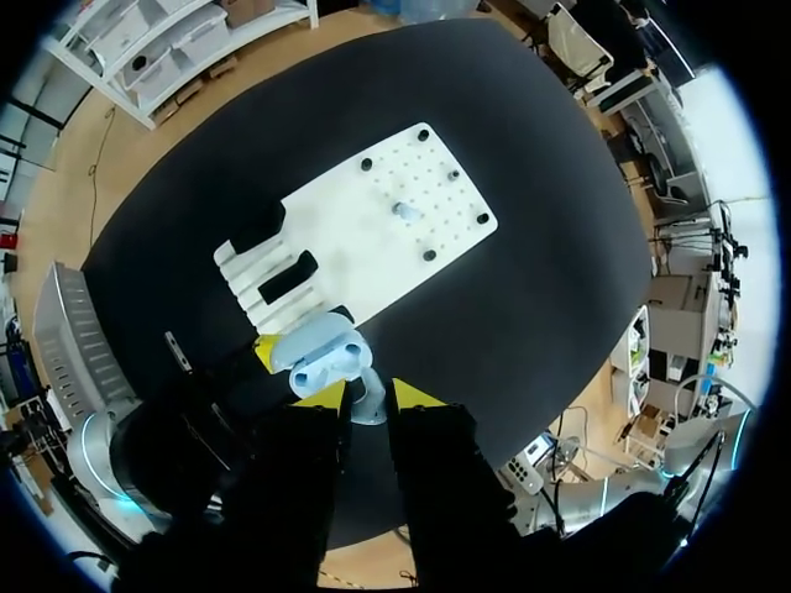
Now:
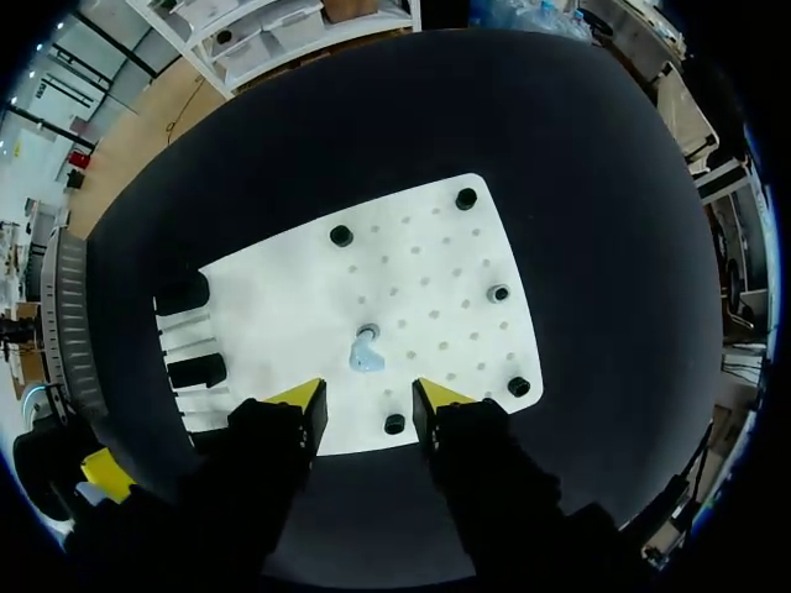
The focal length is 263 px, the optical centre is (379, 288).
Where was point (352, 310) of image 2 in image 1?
[384, 201]
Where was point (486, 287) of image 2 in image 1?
[446, 174]
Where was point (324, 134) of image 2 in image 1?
[327, 114]
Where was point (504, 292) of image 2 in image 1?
[456, 173]
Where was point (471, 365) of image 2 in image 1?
[454, 213]
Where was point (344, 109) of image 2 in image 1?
[333, 98]
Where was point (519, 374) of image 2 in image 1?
[480, 213]
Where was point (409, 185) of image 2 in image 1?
[390, 135]
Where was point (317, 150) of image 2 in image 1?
[327, 124]
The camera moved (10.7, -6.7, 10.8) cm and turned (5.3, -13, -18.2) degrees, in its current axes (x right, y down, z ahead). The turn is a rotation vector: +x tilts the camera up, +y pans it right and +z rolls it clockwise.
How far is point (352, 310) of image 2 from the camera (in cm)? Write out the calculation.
In image 1: (384, 201)
Lens distortion: small
Corrected for the turn = (384, 201) rotated by (-5.3, 13, 18.2) degrees = (467, 239)
Parallax in x = 467 - 352 = 115 px
Pixels from centre = 467 - 379 = 88 px
Depth = (focal length * move right - pixels from centre * move ahead) / parallax = (263 * 10.7 - 88 * 10.8) / 115 = (2814.1 - 950.4) / 115 = 1863.7 / 115 = 16.2 cm
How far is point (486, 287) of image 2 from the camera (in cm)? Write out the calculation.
In image 1: (446, 174)
Lens distortion: too large to triangulate
Depth: about 15.0 cm
